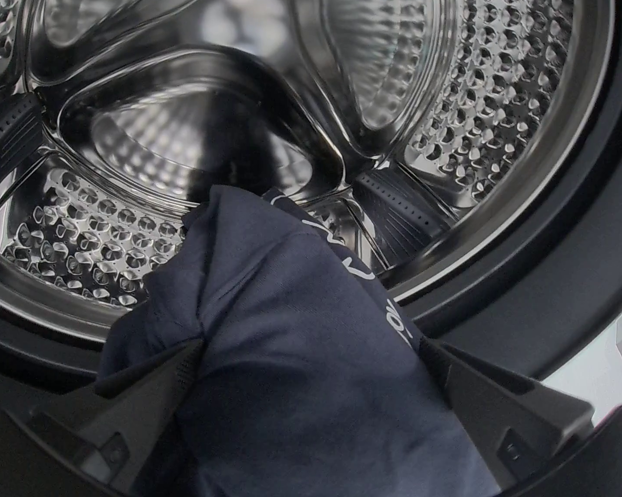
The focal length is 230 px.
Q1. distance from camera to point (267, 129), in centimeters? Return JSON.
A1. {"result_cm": 24}

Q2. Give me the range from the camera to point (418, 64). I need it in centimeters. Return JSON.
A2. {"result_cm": 22}

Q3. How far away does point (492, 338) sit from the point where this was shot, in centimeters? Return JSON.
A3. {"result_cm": 9}

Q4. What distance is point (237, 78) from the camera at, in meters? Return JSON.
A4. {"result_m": 0.18}

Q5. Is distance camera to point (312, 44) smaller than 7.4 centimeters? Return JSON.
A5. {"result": false}

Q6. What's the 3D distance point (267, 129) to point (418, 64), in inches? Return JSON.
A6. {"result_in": 9}

